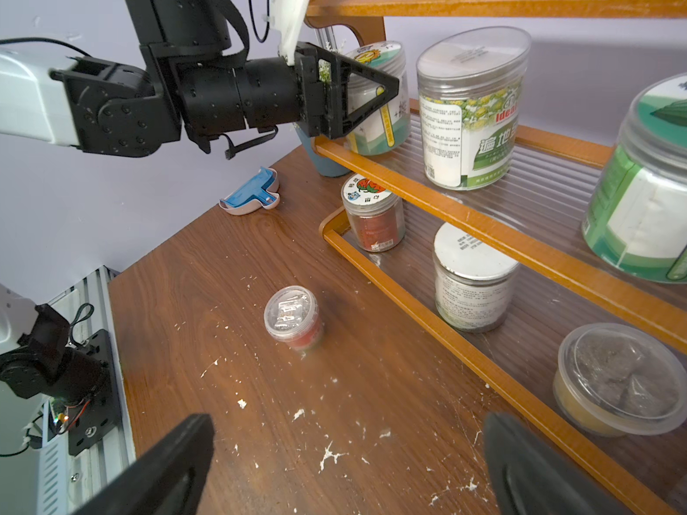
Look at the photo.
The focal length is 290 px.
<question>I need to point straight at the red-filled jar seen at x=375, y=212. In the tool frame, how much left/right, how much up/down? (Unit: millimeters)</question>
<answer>right by 52, then down by 33</answer>
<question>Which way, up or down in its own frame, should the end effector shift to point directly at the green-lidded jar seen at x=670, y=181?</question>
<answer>up</answer>
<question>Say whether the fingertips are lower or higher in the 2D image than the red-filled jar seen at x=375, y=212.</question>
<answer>Lower</answer>
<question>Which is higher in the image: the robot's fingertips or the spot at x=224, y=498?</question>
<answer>The robot's fingertips</answer>
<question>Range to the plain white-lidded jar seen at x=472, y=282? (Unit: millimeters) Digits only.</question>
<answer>281</answer>
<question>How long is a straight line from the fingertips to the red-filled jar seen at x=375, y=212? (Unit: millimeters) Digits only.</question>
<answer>333</answer>
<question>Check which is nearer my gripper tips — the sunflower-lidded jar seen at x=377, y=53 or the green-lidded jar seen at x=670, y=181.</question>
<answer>green-lidded jar</answer>
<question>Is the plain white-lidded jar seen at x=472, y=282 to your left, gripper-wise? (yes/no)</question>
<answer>No</answer>
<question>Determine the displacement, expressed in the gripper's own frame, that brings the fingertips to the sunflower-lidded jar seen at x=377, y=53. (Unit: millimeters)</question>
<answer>right by 41, then up by 135, then forward by 308</answer>
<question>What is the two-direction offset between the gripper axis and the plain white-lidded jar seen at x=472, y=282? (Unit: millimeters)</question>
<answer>right by 129, then down by 52</answer>
